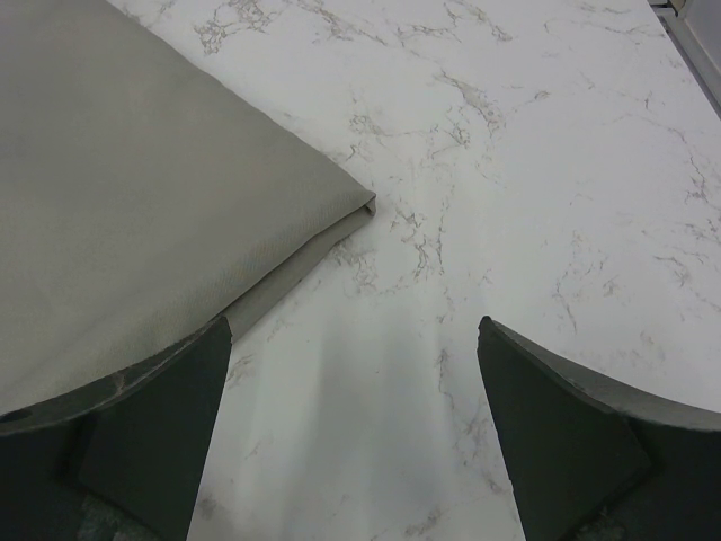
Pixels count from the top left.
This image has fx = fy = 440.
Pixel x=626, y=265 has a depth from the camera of 9.3in.
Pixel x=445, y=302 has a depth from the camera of 9.1in.
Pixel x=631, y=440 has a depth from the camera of 2.6in.
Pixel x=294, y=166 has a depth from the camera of 10.1in.
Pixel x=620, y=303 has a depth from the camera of 8.9in.
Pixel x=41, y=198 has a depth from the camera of 10.5in.
